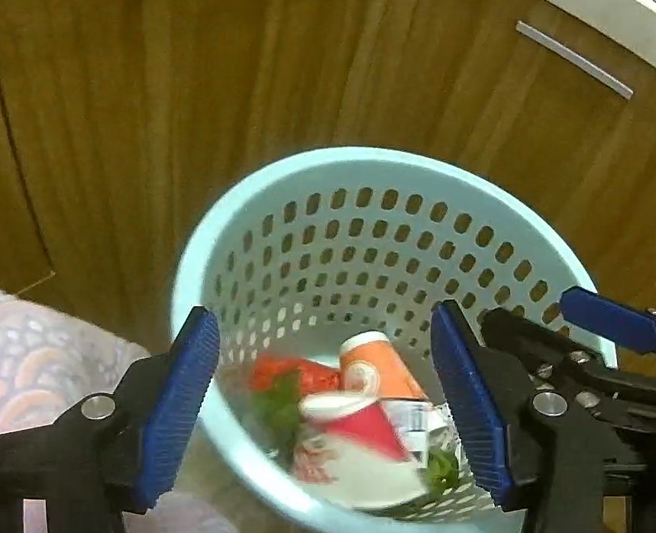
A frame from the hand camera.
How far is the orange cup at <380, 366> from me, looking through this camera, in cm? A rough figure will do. 42 cm or so.
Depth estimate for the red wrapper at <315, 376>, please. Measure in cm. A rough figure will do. I'd say 43 cm.
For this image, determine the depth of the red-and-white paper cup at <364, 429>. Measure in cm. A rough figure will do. About 28 cm.
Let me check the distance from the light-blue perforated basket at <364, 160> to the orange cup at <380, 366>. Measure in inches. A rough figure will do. Looks like 8 in.
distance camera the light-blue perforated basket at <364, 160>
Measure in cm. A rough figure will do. 33 cm, roughly.
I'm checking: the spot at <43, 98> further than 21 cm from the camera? yep
